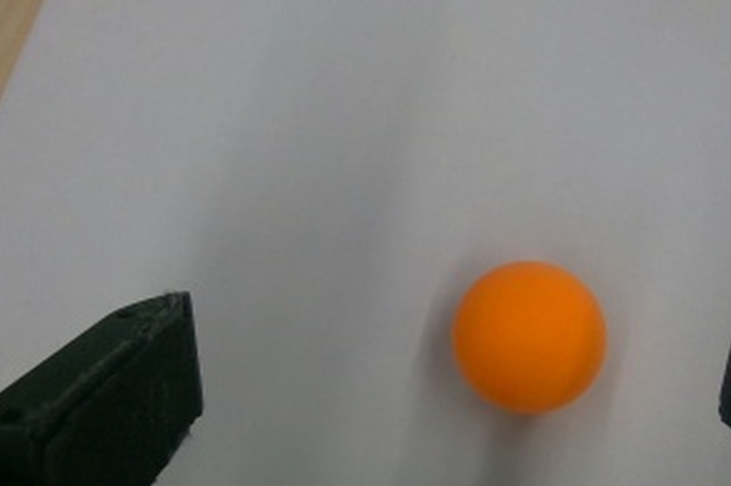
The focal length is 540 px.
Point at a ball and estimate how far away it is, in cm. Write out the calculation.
Pixel: (529, 339)
Endpoints: (453, 337), (606, 337)
Apparent size = 606 − 453 = 153 px
Actual size ≈ 3.9 cm
Distance = focal length × actual size / apparent size = 540 × 3.9 / 153 = 13.8 cm
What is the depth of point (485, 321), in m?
0.135
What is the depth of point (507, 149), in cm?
18.3
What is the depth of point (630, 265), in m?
0.168
